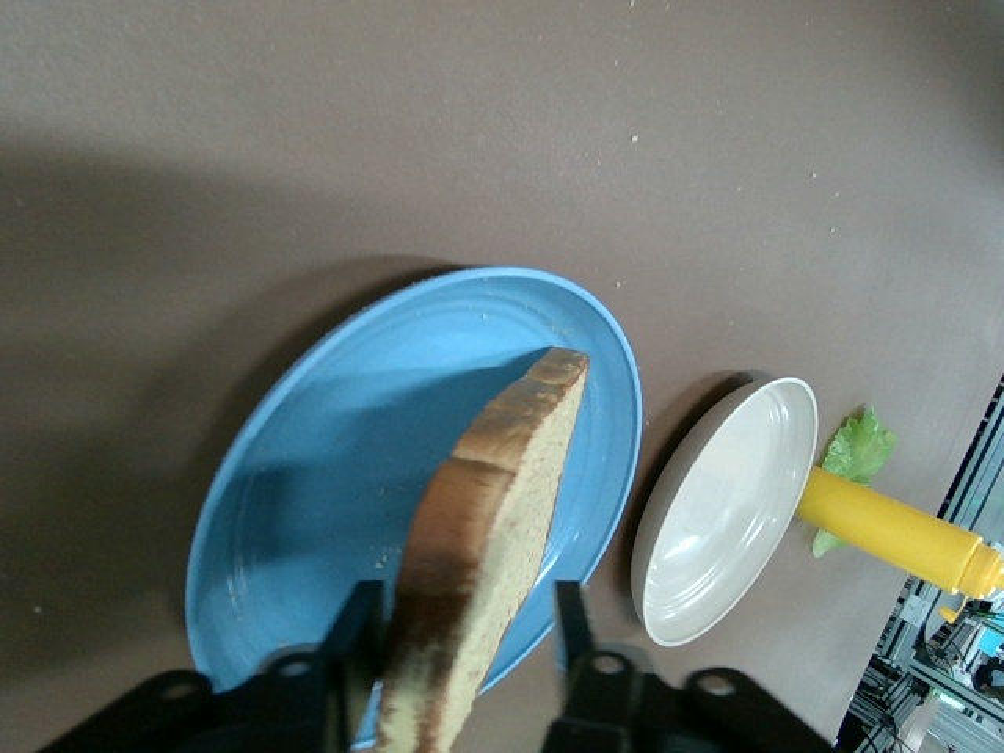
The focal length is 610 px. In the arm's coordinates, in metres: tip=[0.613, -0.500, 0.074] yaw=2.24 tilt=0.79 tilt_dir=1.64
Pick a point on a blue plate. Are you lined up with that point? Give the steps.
Blue plate: pixel (328, 424)
Spot straight below the gripper: (344, 486)
Gap right in the image ≈ -0.001 m
Gap up in the image ≈ 0.026 m
Image right, in the arm's axes = (cos(yaw), sin(yaw)) = (cos(2.24), sin(2.24)) = (-0.620, 0.784)
Image up, in the arm's axes = (-sin(yaw), cos(yaw)) = (-0.784, -0.620)
Move = gap right × image right + gap up × image up = -0.001 × (-0.620, 0.784) + 0.026 × (-0.784, -0.620) = (-0.020, -0.017) m
New position = tip + move = (0.613, -0.500) + (-0.020, -0.017) = (0.593, -0.517) m
Distance to move = √((-0.020)² + (-0.017)²) = 0.026 m
Lined up (within 0.02 m)? 0.026 ≥ 0.02, so no
